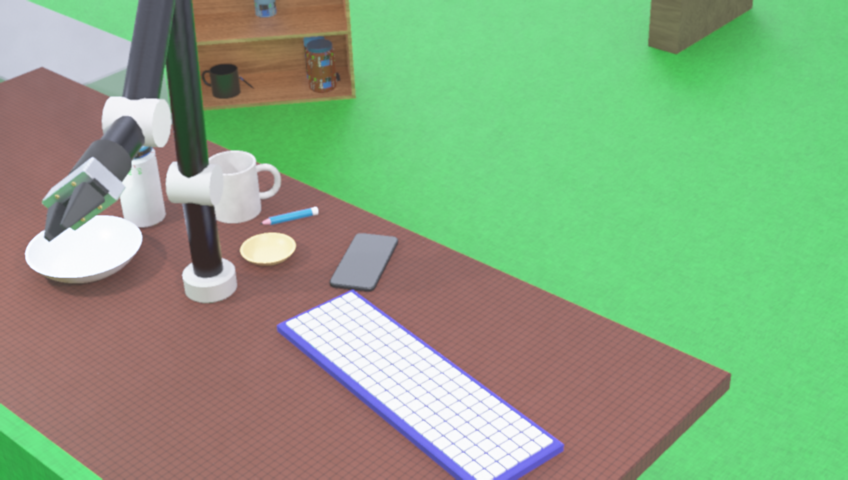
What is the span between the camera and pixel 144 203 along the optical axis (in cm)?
193.4

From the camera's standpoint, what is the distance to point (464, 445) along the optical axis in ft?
4.862

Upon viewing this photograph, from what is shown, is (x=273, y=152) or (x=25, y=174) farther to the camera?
(x=273, y=152)

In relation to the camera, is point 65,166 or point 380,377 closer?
point 380,377

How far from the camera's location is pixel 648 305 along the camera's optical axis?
9.514ft

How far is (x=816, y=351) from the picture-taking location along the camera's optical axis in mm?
2732

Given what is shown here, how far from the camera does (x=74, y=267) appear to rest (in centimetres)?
186.5

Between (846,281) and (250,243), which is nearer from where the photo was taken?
(250,243)

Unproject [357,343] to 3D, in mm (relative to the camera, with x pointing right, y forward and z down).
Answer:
(-89, 1660, 139)

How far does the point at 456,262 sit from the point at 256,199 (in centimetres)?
35.4

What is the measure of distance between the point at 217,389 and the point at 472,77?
2523 mm

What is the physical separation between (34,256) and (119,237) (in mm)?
130

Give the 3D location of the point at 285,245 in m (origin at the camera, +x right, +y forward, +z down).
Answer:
(-0.212, 1.890, 0.008)

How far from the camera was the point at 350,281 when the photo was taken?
1.801 metres

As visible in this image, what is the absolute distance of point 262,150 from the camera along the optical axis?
3.618 meters

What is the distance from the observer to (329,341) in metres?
1.669

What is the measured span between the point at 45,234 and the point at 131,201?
607mm
